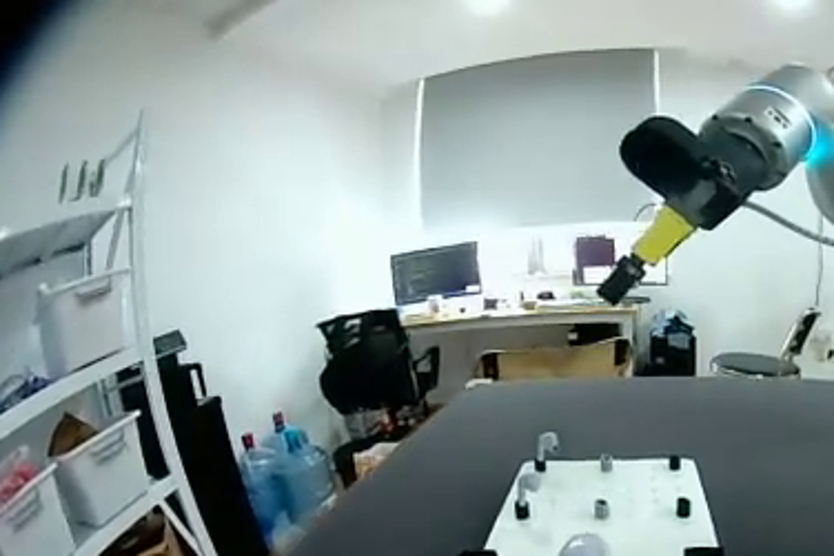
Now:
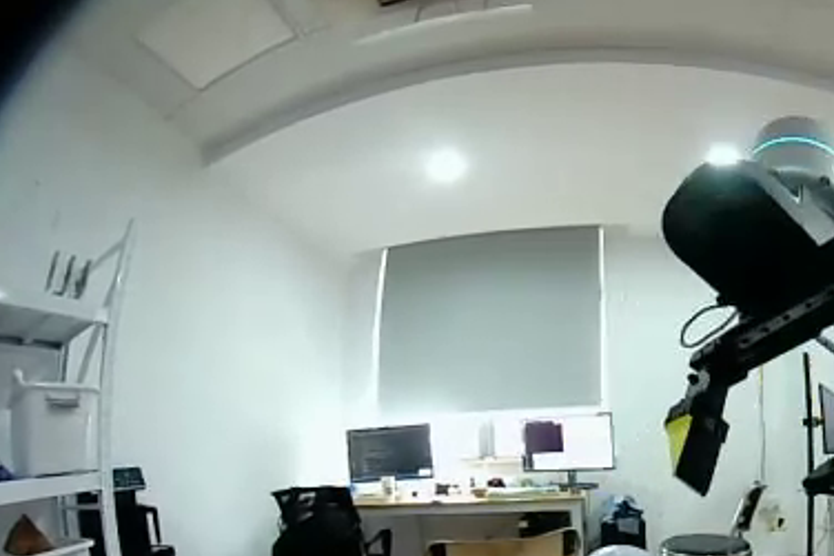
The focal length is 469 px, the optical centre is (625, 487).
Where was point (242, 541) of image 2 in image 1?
[289, 375]
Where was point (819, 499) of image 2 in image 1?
out of view
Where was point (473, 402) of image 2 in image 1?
[522, 217]
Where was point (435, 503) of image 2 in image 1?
[484, 318]
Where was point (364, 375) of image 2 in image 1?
[406, 200]
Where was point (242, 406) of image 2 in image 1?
[281, 248]
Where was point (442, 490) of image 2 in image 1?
[491, 305]
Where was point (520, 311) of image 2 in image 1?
[569, 129]
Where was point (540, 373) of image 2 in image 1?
[591, 188]
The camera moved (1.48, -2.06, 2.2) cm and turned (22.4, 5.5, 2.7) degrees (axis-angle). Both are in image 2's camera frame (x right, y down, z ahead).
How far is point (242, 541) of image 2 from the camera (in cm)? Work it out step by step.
In image 1: (289, 375)
Lens distortion: too large to triangulate
Estimated depth ≈ 175.3 cm
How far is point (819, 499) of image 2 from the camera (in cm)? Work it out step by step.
In image 1: out of view, so can't triangulate
Estimated depth ≈ 289.3 cm
